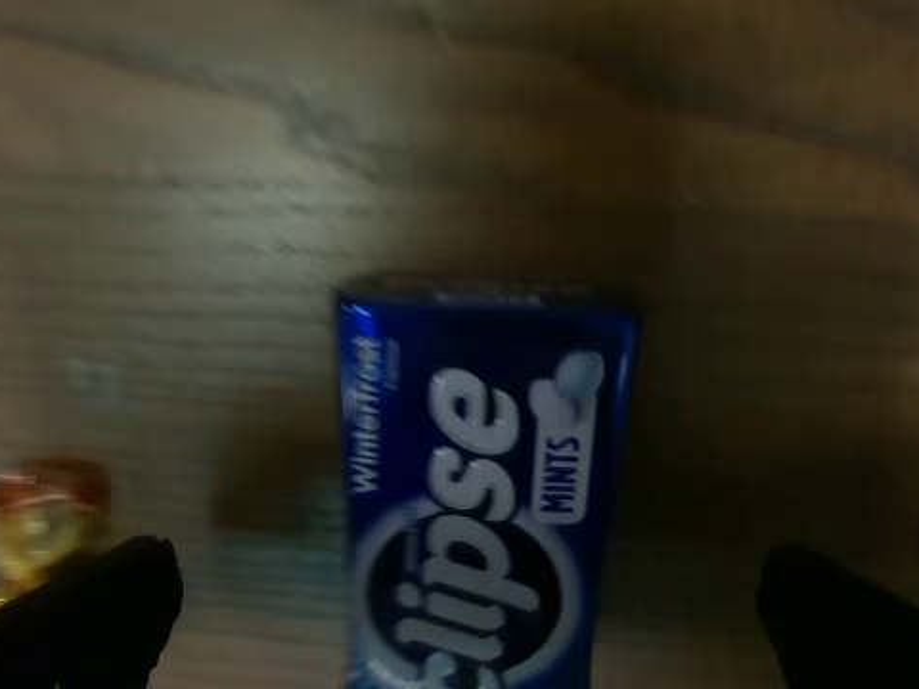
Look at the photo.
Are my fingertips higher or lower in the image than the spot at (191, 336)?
The fingertips are lower in the image.
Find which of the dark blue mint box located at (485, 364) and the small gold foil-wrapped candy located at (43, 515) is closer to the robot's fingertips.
It's the dark blue mint box that's closer.
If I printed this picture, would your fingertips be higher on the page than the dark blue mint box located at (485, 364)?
No.
